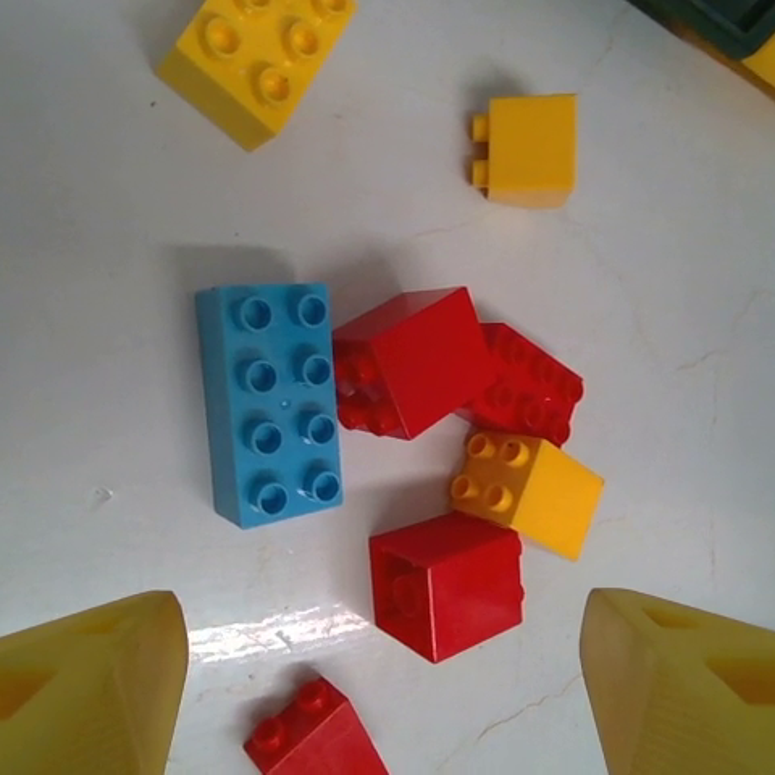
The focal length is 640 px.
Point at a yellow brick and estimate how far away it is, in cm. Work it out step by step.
Location: (527, 170)
Opposite edges: (488, 150), (575, 150)
Apparent size = 575 − 488 = 87 px
Real size ≈ 2.9 cm
Depth = focal length × real size / apparent size = 640 × 2.9 / 87 = 21.3 cm
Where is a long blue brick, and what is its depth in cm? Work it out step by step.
Location: (265, 335)
Opposite edges: (260, 286), (282, 519)
Apparent size = √((282 − 260)² + (519 − 286)²) = 234 px
Real size ≈ 6.1 cm
Depth = focal length × real size / apparent size = 640 × 6.1 / 234 = 16.7 cm
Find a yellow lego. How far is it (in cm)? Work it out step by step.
Location: (520, 483)
Opposite edges: (465, 459), (591, 514)
Apparent size = √((591 − 465)² + (514 − 459)²) = 137 px
Real size ≈ 4.8 cm
Depth = focal length × real size / apparent size = 640 × 4.8 / 137 = 22.4 cm
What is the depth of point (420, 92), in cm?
21.3
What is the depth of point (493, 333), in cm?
21.5
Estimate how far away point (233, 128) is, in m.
0.172
